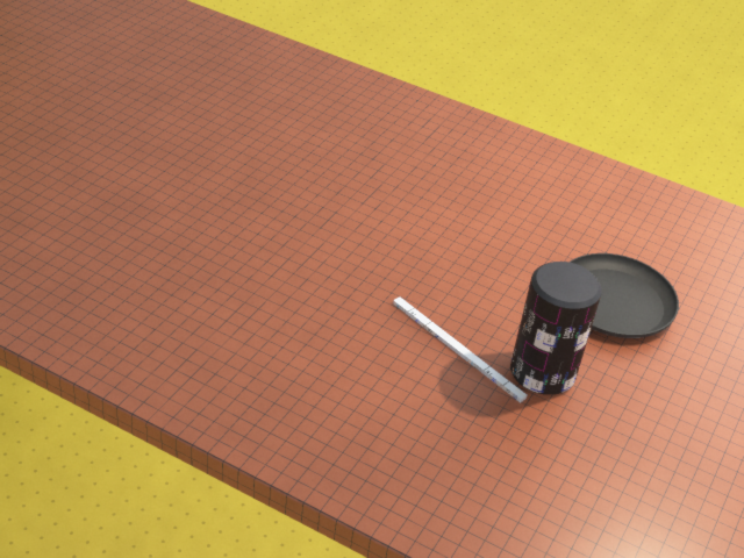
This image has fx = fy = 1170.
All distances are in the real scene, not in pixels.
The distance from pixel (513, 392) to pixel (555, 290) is 12.0 centimetres.
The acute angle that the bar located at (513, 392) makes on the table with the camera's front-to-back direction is 48°.
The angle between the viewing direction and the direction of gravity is 49°.
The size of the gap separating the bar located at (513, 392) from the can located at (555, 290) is 0.6 centimetres.
